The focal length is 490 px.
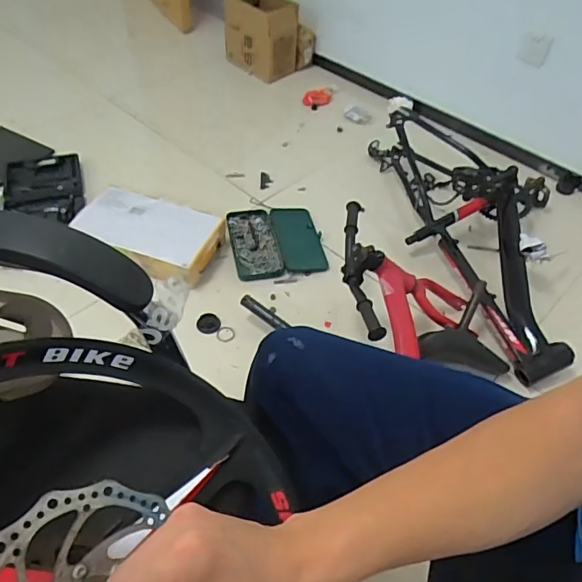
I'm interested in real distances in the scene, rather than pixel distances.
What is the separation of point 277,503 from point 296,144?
1411mm

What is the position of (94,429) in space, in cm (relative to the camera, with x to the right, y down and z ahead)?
(-21.8, 15.3, 53.9)

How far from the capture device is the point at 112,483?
0.35m

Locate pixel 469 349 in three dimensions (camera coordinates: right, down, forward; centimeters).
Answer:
(39.2, 12.9, 108.5)

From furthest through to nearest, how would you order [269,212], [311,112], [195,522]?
[311,112] → [269,212] → [195,522]

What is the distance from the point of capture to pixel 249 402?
1.761 ft

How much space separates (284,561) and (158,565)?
0.08m

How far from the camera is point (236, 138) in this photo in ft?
5.33

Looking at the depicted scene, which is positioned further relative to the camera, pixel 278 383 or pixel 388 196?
pixel 388 196

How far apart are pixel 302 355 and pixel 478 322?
78.1 cm

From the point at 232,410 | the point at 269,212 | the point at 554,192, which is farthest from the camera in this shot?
the point at 554,192

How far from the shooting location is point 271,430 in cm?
53.4

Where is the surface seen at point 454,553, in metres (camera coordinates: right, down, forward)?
(0.106, 0.170, 0.316)

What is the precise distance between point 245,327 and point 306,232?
37.3 cm

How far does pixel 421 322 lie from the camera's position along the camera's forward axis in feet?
4.12

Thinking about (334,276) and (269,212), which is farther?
(269,212)

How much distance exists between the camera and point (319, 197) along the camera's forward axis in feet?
5.00

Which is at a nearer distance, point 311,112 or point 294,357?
point 294,357

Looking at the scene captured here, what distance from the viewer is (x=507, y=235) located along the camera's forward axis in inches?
55.79

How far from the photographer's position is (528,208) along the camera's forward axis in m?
1.47

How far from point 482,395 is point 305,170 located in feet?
3.75

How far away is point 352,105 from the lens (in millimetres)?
1827

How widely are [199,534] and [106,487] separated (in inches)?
4.98
